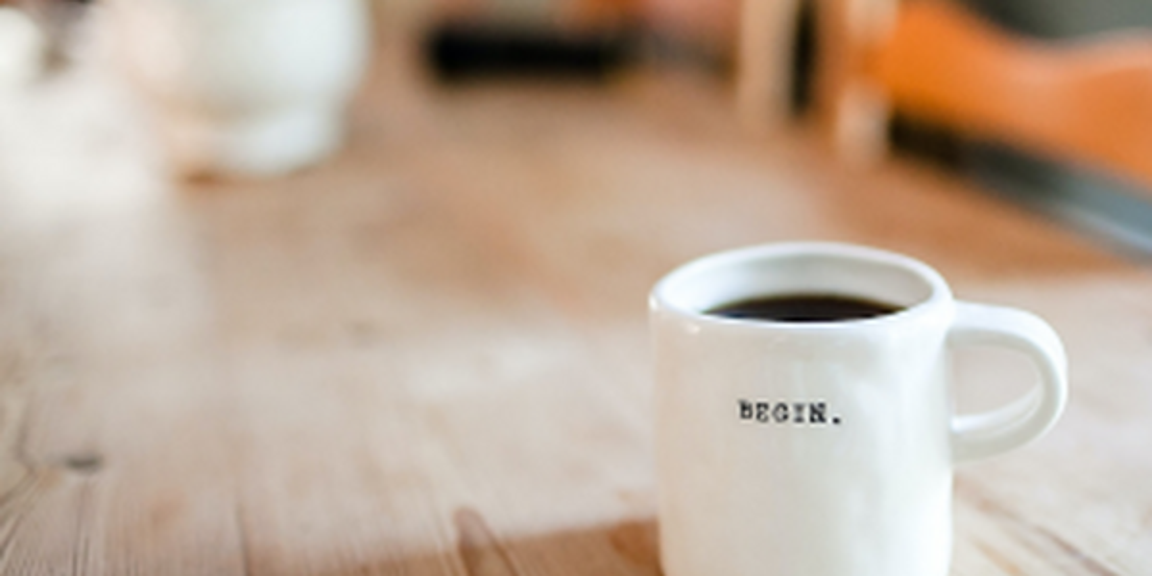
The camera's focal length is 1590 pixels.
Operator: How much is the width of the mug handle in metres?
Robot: 0.035 m
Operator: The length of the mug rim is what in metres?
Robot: 0.084 m
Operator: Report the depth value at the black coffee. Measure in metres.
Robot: 0.475 m
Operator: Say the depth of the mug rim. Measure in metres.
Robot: 0.488 m
